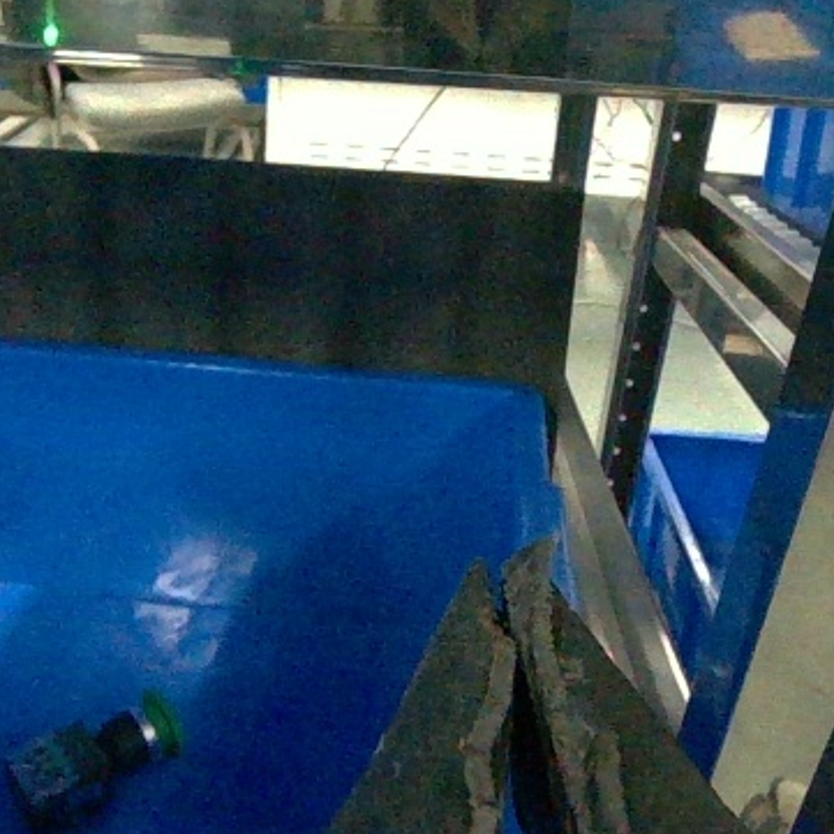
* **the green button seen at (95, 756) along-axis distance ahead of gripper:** 20.9 cm
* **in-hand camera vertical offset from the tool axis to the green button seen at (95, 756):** Down by 31.1 cm
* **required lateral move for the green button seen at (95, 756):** Left
